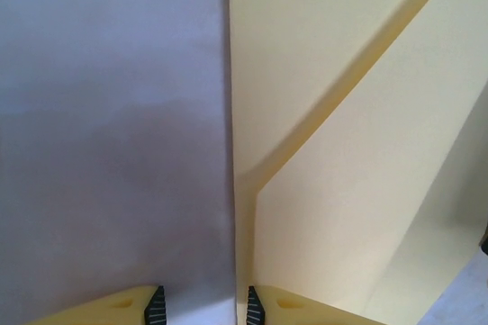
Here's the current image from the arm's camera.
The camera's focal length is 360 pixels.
Question: What planar nudge makes the fingers point straight at the paper @ [354, 177]?
Answer: right by 4.1 centimeters, up by 2.8 centimeters

Question: How far in front of the tool tip does the paper @ [354, 177] sit along the approach axis, ignoring sideways offset?
Answer: 1.9 centimeters

